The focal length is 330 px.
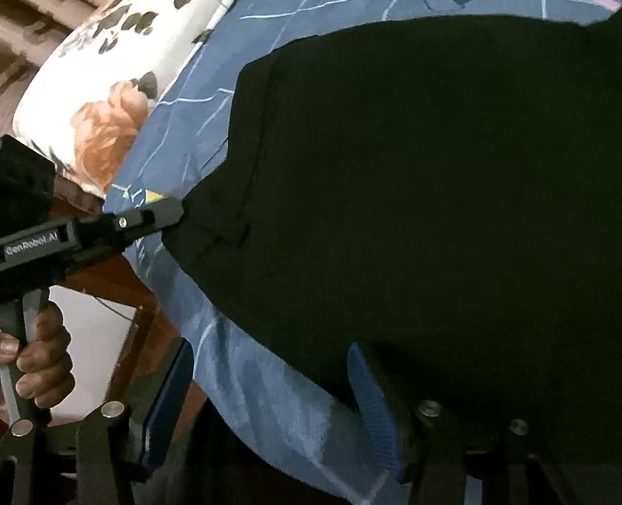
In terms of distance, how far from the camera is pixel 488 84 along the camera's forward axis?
0.120 meters

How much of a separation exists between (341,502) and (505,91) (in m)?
0.196

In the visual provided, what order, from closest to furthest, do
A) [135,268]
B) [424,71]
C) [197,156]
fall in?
[424,71] < [197,156] < [135,268]

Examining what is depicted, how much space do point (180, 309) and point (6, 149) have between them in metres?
0.177

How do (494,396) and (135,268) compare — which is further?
(135,268)

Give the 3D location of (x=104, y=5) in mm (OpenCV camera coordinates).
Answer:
(-427, -559, 456)

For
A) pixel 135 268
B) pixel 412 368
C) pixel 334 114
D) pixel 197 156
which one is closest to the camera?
pixel 412 368

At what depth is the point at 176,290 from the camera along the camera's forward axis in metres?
0.230

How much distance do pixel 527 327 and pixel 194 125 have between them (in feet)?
1.084

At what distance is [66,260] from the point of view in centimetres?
15.3

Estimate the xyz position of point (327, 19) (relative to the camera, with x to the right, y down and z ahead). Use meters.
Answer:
(0.023, -0.211, 0.242)

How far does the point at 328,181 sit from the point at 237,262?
6.3cm

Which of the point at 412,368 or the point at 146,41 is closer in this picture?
the point at 412,368

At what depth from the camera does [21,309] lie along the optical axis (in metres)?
0.155

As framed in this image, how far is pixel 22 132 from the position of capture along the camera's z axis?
428 mm

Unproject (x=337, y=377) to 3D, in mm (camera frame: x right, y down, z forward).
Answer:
(12, 50, 126)

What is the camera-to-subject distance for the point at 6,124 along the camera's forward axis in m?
0.495

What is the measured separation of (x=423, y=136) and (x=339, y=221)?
0.184 feet

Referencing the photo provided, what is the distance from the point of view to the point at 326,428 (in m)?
0.126

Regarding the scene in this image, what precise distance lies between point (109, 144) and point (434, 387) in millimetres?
499

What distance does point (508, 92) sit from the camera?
115 mm

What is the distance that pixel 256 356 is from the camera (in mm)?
160
